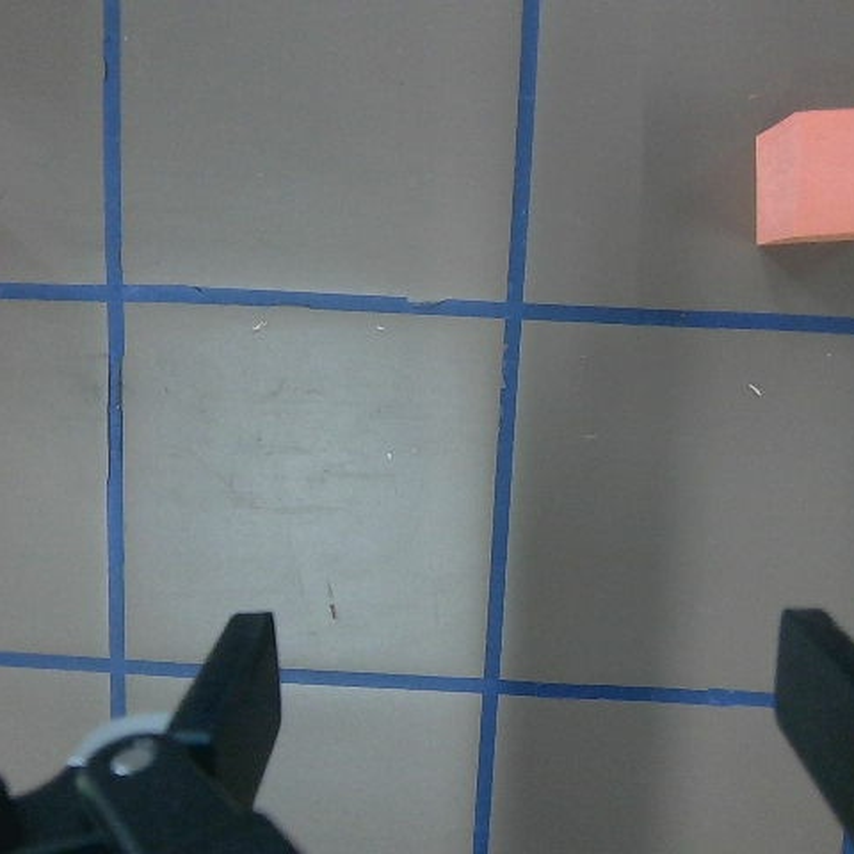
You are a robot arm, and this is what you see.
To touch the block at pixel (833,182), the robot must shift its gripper 6.7 inches right, 4.1 inches up and 11.7 inches forward.
